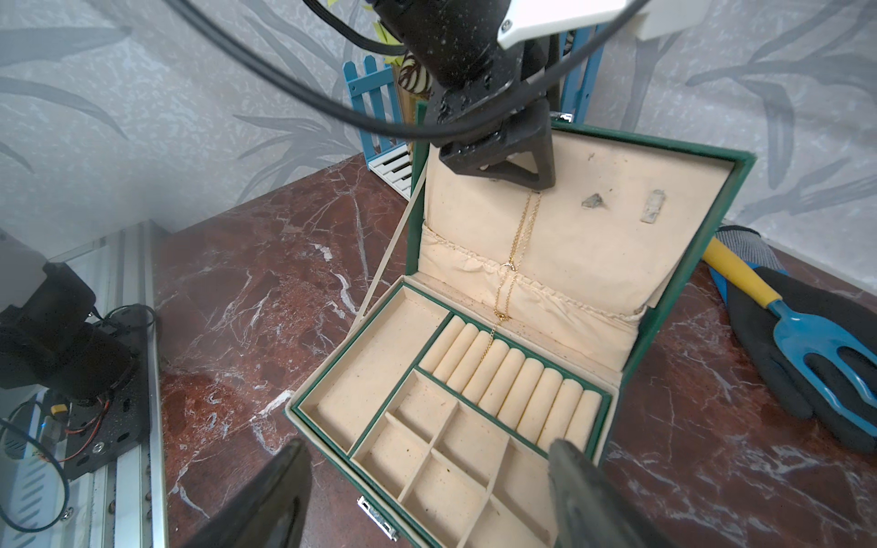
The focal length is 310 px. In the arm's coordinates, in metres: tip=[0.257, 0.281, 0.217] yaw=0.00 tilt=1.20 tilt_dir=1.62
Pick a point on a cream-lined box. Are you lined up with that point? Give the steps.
Cream-lined box: at (434, 408)
Going straight down, the gripper lands at: (456, 522)
Offset right in the picture: about -0.016 m
Offset up in the picture: about 0.074 m
Picture right, in the arm's axes = (cos(yaw), sin(yaw)) = (cos(0.00), sin(0.00)) = (1.000, 0.000)
Picture up, in the arm's axes = (-sin(yaw), cos(yaw)) = (0.000, 1.000)
Move = offset right * picture right + offset up * picture up = -0.016 * (1.000, 0.000) + 0.074 * (0.000, 1.000) = (-0.016, 0.074) m
Goal = tip + move = (0.257, 0.281) + (-0.016, 0.074) = (0.241, 0.355) m
Length of the move = sqrt((-0.016)^2 + 0.074^2) = 0.076 m
Lined up (within 0.02 m)? 0.076 >= 0.02, so no
